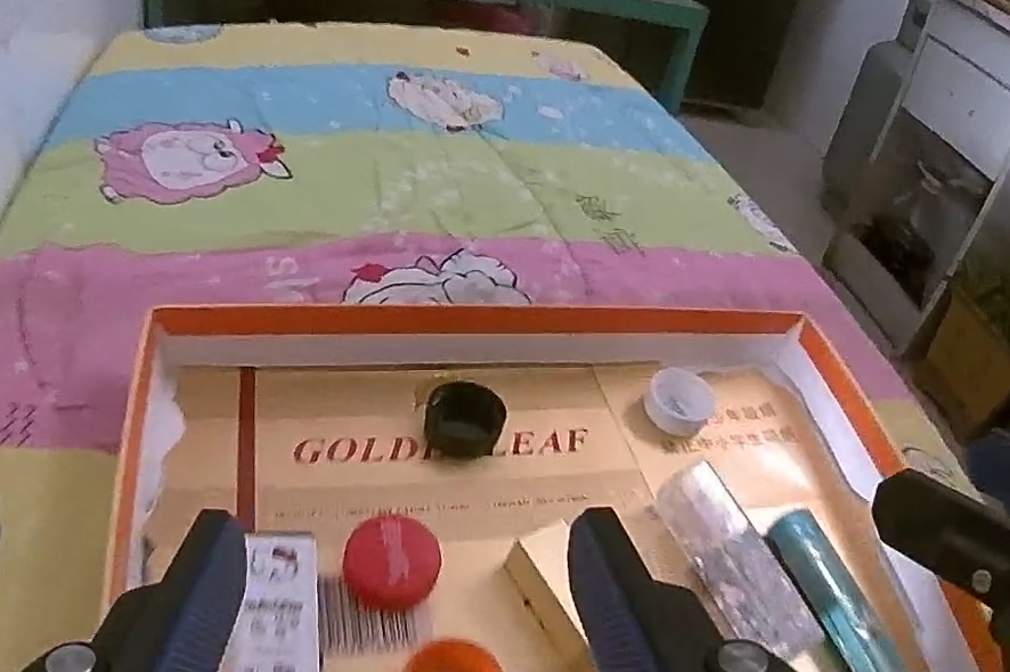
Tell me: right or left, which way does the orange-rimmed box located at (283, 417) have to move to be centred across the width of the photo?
right
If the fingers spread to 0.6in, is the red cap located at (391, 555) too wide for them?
yes
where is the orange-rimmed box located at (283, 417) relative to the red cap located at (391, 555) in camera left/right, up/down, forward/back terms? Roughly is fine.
left 2in, up 1in, forward 2in
